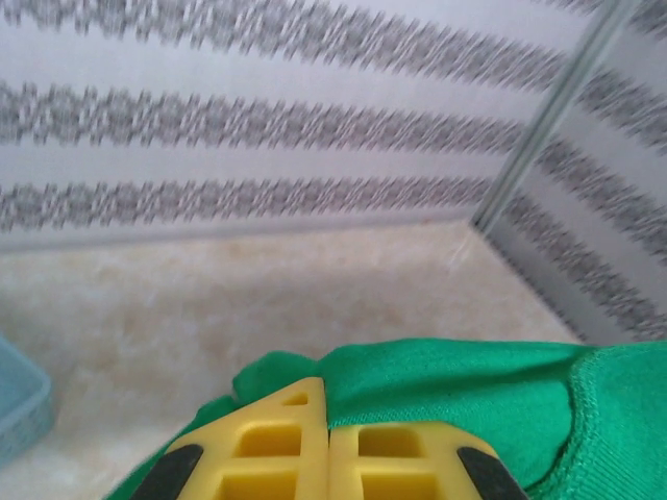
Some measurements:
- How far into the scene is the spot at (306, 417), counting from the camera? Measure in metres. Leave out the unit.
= 0.074
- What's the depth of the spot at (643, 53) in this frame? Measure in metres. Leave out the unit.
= 0.657
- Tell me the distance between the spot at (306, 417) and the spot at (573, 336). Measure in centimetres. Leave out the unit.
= 81.1
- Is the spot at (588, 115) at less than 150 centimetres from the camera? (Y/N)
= Y
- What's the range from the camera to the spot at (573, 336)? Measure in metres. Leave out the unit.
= 0.737
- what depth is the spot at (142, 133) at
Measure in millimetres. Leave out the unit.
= 535
